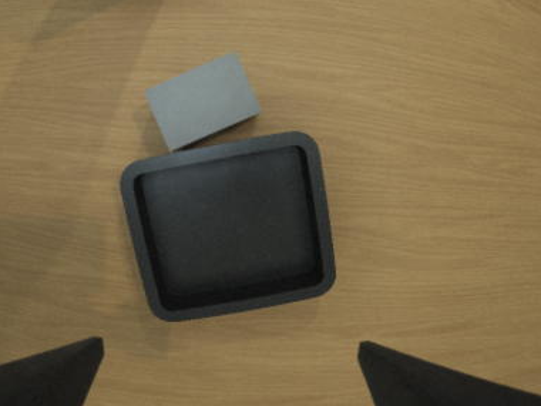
From the camera's viewpoint, the closer of point column 20, row 285 and the block at column 202, row 101 is the block at column 202, row 101.
The estimated depth of point column 476, row 20 from the camera is 0.226 metres.
The distance separating the block at column 202, row 101 and the tray at column 231, row 227 is roughly 0.078 metres.
In camera coordinates, the tray at column 231, row 227 has a depth of 0.226 metres.
The range from the camera to point column 10, row 161 is 0.206 metres.
The estimated depth of point column 121, row 309 from the camera is 0.230 metres.
Point column 359, row 127 lies at roughly 0.228 metres from the camera.
